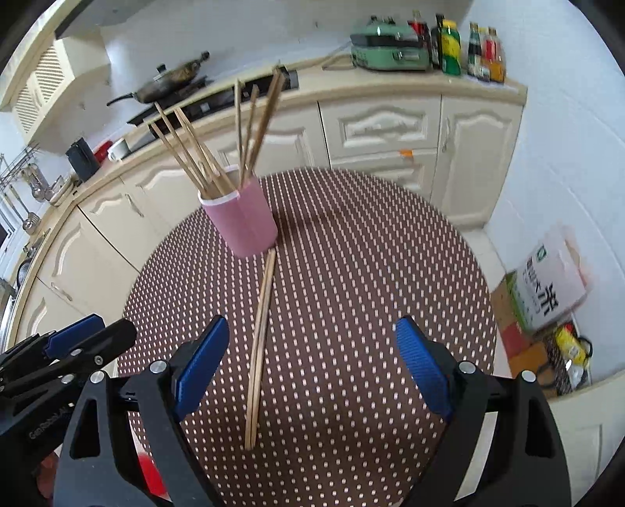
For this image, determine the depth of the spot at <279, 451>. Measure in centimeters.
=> 17.8
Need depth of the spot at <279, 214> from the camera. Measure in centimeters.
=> 38.6
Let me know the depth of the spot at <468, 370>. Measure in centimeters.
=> 6.5
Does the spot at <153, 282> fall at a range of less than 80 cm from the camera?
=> yes
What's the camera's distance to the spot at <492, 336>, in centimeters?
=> 20.2
